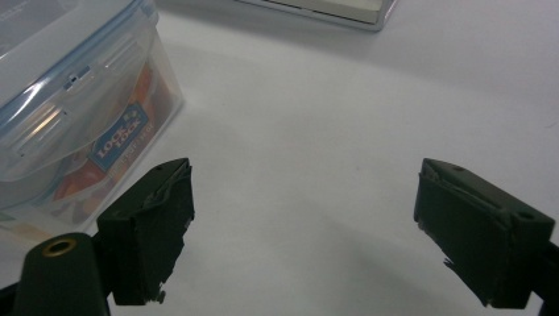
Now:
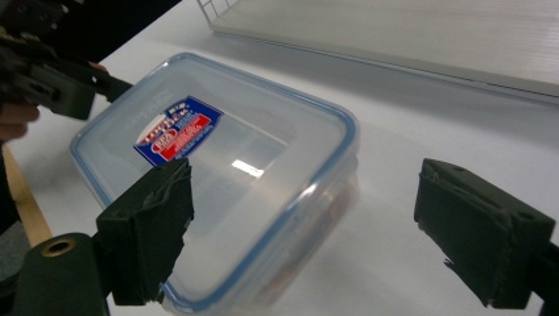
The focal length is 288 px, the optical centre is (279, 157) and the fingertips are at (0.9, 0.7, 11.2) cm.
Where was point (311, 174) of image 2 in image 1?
[93, 31]
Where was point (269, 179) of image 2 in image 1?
[32, 47]
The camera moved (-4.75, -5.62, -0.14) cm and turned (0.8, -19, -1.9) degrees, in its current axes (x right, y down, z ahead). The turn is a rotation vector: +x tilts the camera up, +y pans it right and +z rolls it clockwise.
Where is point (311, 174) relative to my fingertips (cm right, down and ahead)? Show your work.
Same point in image 1: (93, 31)
Lens distortion: small
With the camera's turn undone = (93, 31) rotated by (-0.8, 19, 1.9) degrees = (212, 48)
Parallax in y = 48 − 174 = -126 px
Pixels from centre = 48 − 157 = -109 px
Depth = (focal length × move down − pixels from centre × move ahead) ÷ parallax = (288 × (-5.62) − (-109) × (-0.14)) ÷ (-126) = (-1618.56 − 15.26) ÷ (-126) = -1633.82 ÷ (-126) = 13.0 cm
Right of the camera = (x − centre x) × depth ÷ focal length = (311 − 279) × 13.0 ÷ 288 = 1.4 cm
Down from the camera = (y − centre y) × depth ÷ focal length = (174 − 157) × 13.0 ÷ 288 = 0.8 cm
From the fingertips = (right, down, depth) − fingertips = (1.4, 0.8, 13.0) − (0.9, 0.7, 11.2) = (0.5, 0.1, 1.8) cm
Between the fingers? no
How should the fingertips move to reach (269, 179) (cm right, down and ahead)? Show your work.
Same point in image 1: (32, 47)
Lens distortion: small
With the camera's turn undone = (32, 47) rotated by (-0.8, 19, 1.9) degrees = (168, 66)
Parallax in y = 66 − 179 = -113 px
Pixels from centre = 66 − 157 = -91 px
Depth = (focal length × move down − pixels from centre × move ahead) ÷ parallax = (288 × (-5.62) − (-91) × (-0.14)) ÷ (-113) = (-1618.56 − 12.74) ÷ (-113) = -1631.3 ÷ (-113) = 14.4 cm
Right of the camera = (x − centre x) × depth ÷ focal length = (269 − 279) × 14.4 ÷ 288 = -0.5 cm
Down from the camera = (y − centre y) × depth ÷ focal length = (179 − 157) × 14.4 ÷ 288 = 1.1 cm
From the fingertips = (right, down, depth) − fingertips = (-0.5, 1.1, 14.4) − (0.9, 0.7, 11.2) = (-1.4, 0.4, 3.2) cm
Between the fingers? no
